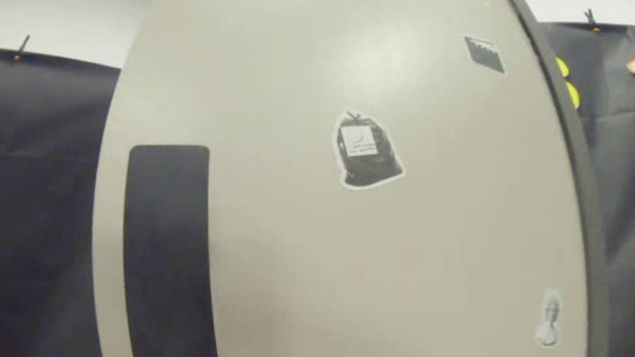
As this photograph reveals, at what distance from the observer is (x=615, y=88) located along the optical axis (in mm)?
780

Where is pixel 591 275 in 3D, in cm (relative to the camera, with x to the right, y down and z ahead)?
(26.6, 9.0, 26.8)

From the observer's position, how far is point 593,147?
788mm

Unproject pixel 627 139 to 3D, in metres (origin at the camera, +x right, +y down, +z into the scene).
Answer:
(0.823, -0.193, 0.730)

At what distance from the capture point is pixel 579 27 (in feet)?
2.901

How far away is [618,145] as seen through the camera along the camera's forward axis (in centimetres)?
74.3

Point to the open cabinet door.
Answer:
(364, 303)

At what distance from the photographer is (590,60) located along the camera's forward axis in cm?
84.5

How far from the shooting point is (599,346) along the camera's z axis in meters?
0.239

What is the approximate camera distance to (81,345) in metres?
0.790

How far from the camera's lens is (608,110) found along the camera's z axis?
0.783 meters
